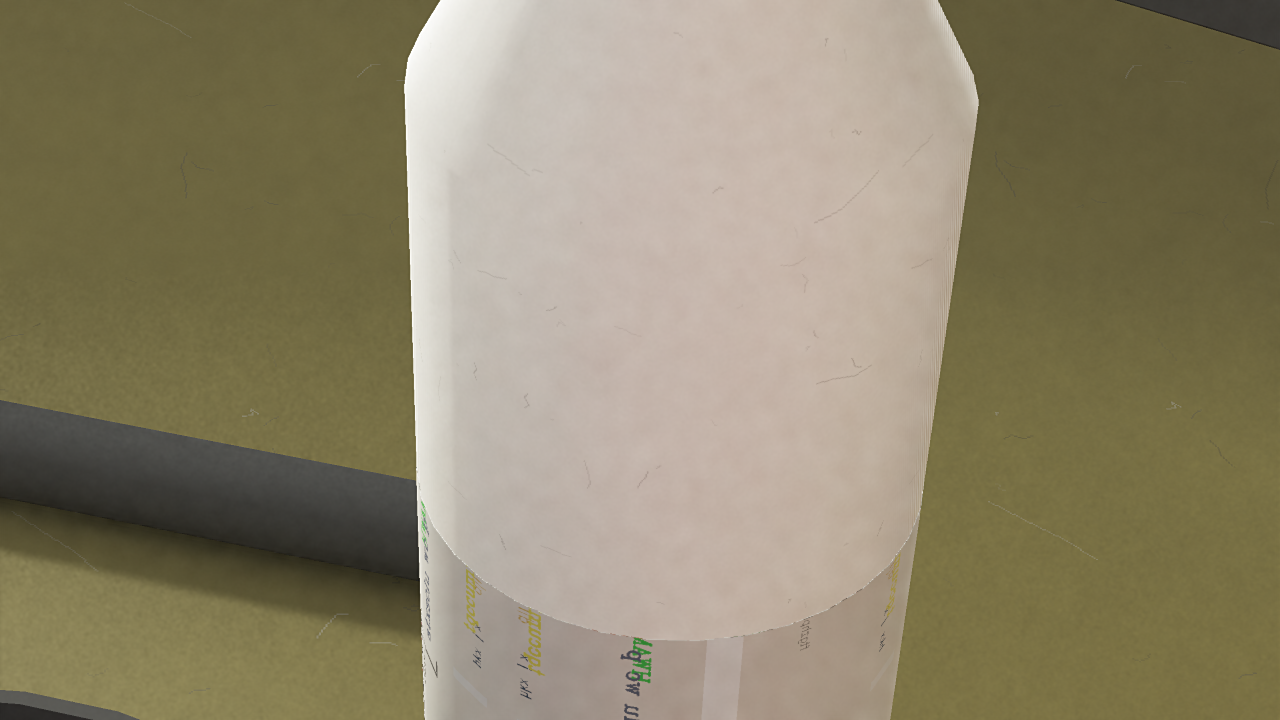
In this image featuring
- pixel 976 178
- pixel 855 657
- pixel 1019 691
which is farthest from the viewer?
pixel 976 178

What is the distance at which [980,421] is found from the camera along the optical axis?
675 millimetres

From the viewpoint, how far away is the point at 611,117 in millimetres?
335

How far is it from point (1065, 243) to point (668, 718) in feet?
1.245

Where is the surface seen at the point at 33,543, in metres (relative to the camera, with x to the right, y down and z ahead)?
(-0.157, 0.047, 0.624)

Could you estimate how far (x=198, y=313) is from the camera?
2.298 ft

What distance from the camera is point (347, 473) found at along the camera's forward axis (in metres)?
0.611

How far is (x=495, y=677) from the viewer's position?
0.407 metres

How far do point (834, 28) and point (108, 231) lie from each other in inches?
17.17

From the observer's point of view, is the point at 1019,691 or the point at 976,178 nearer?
the point at 1019,691

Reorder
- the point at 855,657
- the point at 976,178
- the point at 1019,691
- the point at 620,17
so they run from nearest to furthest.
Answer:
the point at 620,17 < the point at 855,657 < the point at 1019,691 < the point at 976,178

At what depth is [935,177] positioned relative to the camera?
35.1 cm

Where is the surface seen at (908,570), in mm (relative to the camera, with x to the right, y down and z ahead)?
(46, 36, 416)

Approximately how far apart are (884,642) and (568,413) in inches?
3.41

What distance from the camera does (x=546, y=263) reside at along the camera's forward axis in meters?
0.345

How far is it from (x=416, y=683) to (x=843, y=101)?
28.9 cm

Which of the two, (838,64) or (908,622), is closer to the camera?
(838,64)

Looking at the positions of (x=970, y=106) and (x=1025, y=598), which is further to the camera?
(x=1025, y=598)

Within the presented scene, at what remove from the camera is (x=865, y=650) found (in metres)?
0.409

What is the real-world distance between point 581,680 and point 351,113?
1.378ft

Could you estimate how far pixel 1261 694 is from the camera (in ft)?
1.958

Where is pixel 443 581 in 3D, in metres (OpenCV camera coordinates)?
(-0.033, 0.037, 0.408)

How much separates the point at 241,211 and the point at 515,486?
15.13 inches
